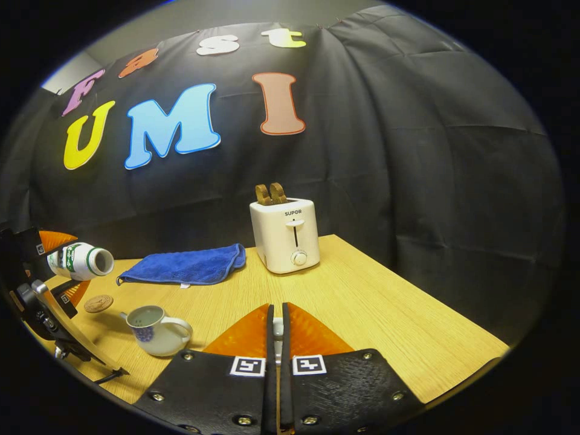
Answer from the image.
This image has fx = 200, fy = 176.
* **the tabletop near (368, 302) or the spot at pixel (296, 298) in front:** The tabletop near (368, 302).
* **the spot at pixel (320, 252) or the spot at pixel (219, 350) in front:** The spot at pixel (219, 350).
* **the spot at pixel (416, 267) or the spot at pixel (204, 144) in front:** The spot at pixel (416, 267).
